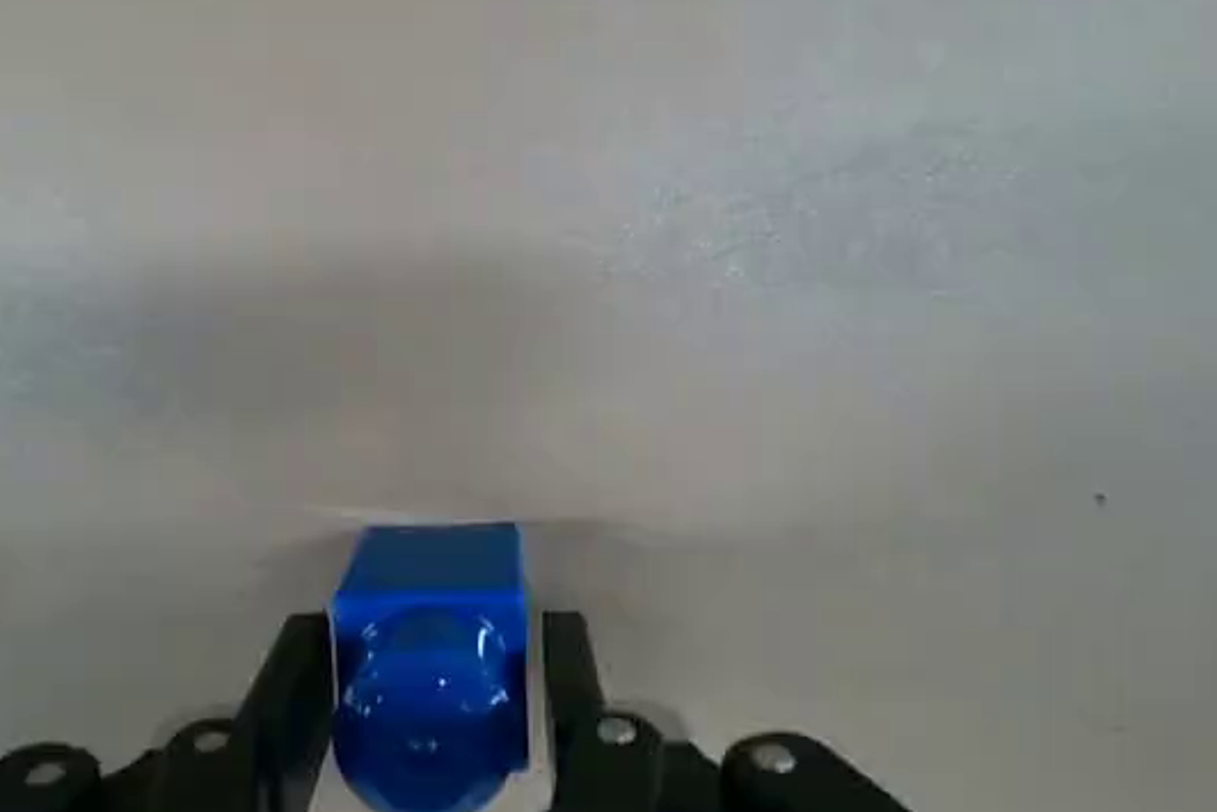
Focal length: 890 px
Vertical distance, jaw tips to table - 2 cm
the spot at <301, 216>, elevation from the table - 0 cm
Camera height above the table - 17 cm
